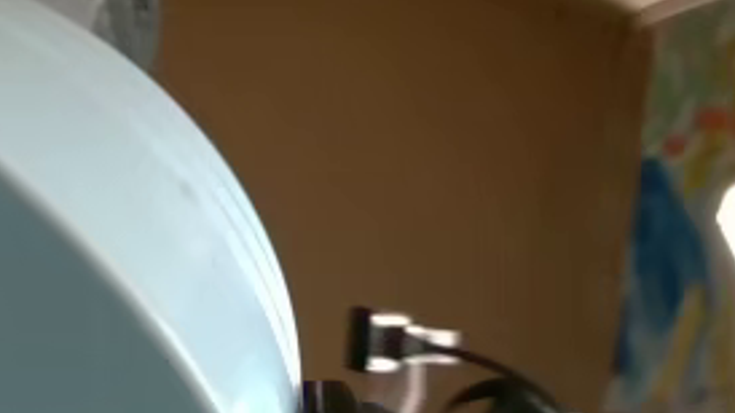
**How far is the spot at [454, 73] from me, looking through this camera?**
~117.8 centimeters

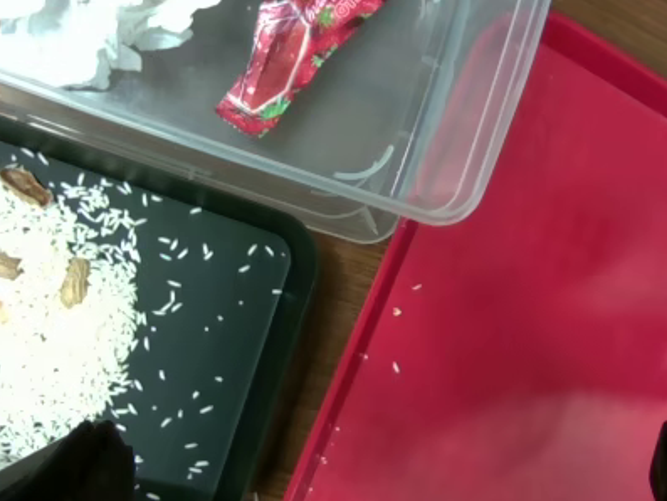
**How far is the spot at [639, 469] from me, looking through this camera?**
~34.9 centimeters

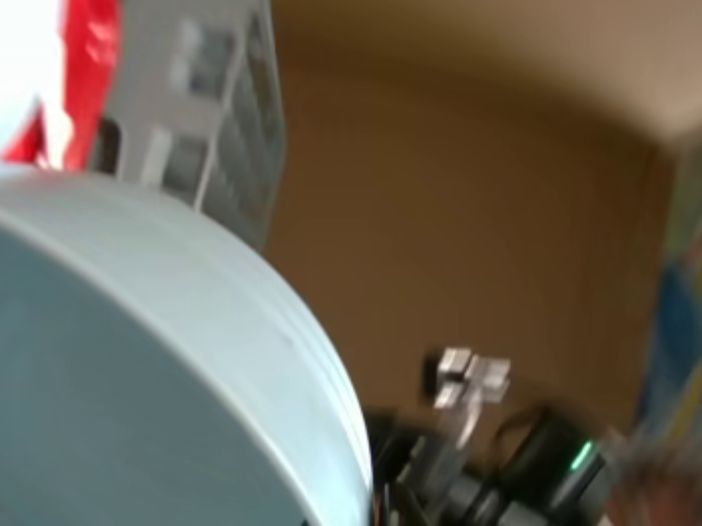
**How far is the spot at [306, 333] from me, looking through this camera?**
~9.9 centimeters

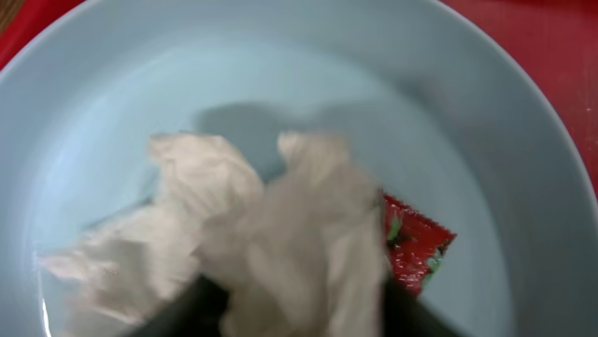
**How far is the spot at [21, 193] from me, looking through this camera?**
~9.3 centimeters

